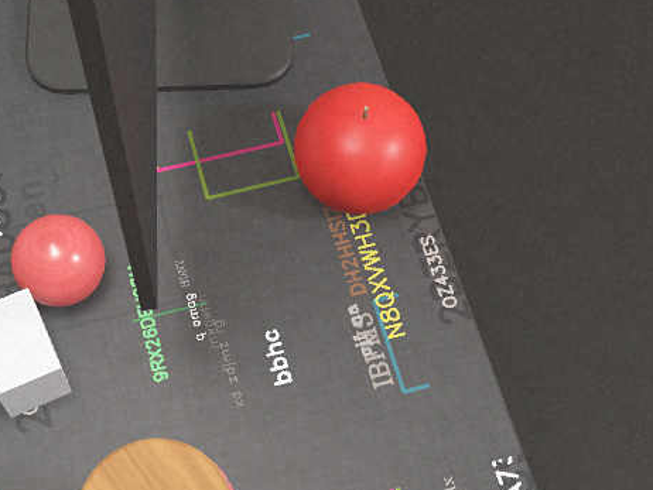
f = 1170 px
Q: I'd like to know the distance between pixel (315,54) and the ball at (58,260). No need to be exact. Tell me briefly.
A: Roughly 23 cm in a straight line.
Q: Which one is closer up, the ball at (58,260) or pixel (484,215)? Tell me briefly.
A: The ball at (58,260) is in front.
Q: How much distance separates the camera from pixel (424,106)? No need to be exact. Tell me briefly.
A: 161 cm, roughly.
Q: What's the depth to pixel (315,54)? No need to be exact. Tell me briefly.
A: 76 cm from the camera.
